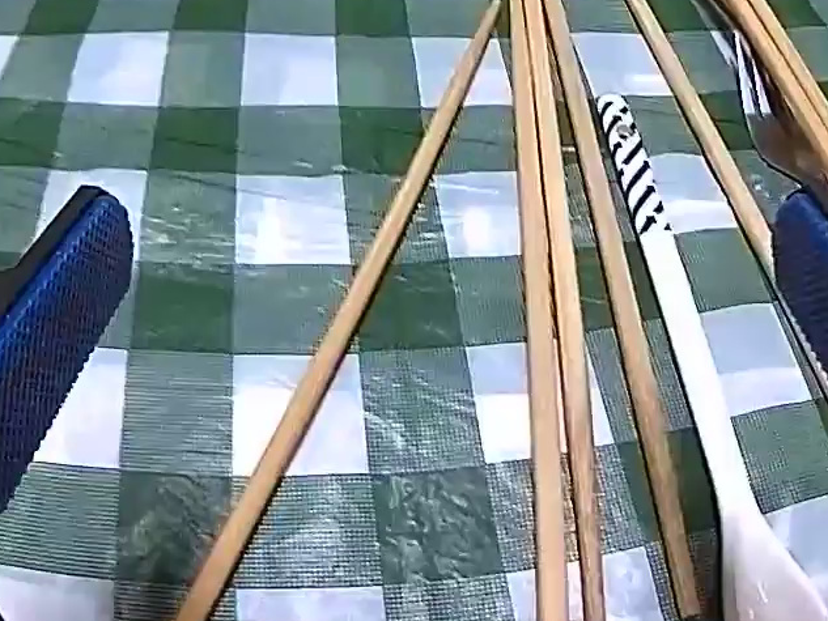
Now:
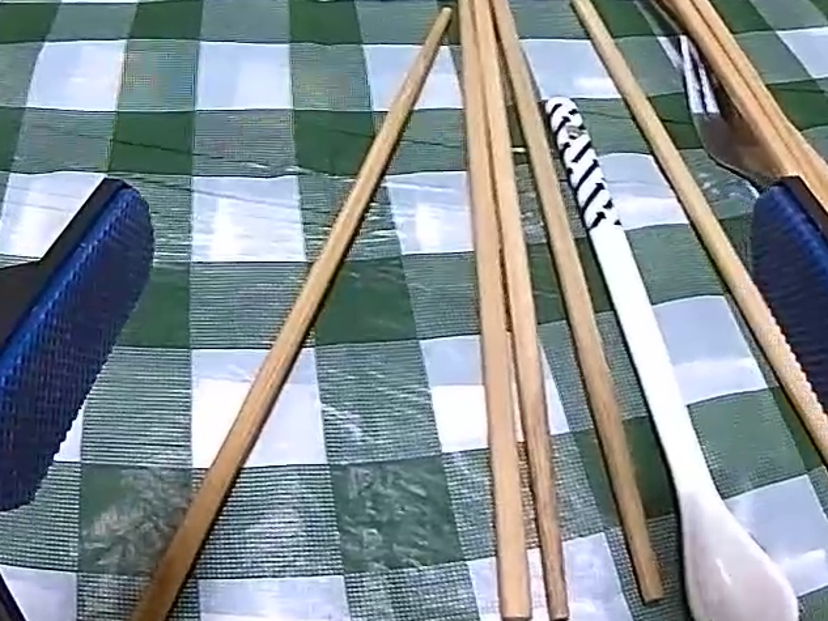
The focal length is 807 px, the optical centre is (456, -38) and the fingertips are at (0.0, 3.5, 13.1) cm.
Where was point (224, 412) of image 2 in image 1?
[265, 420]
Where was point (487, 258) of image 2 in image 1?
[534, 262]
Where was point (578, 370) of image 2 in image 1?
[624, 380]
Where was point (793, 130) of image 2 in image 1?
out of view
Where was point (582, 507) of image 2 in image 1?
[623, 520]
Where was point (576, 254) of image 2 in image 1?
[624, 259]
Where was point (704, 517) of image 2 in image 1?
[743, 532]
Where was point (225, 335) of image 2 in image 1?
[268, 340]
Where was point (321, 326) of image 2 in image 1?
[365, 331]
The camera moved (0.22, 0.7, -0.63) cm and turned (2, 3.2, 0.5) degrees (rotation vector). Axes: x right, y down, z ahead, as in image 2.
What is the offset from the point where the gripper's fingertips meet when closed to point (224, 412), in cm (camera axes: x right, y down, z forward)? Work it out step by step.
Match in image 1: (265, 420)
Lens distortion: noticeable, but triangulation still works here
With the camera's turn undone = (265, 420) rotated by (-2, -3.2, -0.5) degrees = (216, 467)
Shift in y = 467 - 412 = 55 px
Pixels from centre = 467 - (-38) = 505 px
Depth = (focal length * move down - pixels from centre * move ahead) / shift = (807 * 0.7 - 505 * (-0.63)) / 55 = (564.9 - (-318.15)) / 55 = 883.05 / 55 = 16.1 cm
Right of the camera: about -5.4 cm
Down from the camera: about 10.5 cm
From the fingertips = (right, down, depth) - fingertips = (-5.4, 10.5, 16.1) - (0.0, 3.5, 13.1) = (-5.4, 7.0, 3.0) cm
Between the fingers? no
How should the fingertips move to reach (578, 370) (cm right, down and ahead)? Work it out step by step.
Match in image 1: (624, 380)
Lens distortion: too large to triangulate
Depth by eye: about 18.4 cm
Right of the camera: about 3.1 cm
Down from the camera: about 10.3 cm
From the fingertips = (right, down, depth) - fingertips = (3.1, 10.3, 18.4) - (0.0, 3.5, 13.1) = (3.1, 6.8, 5.3) cm
Between the fingers? no
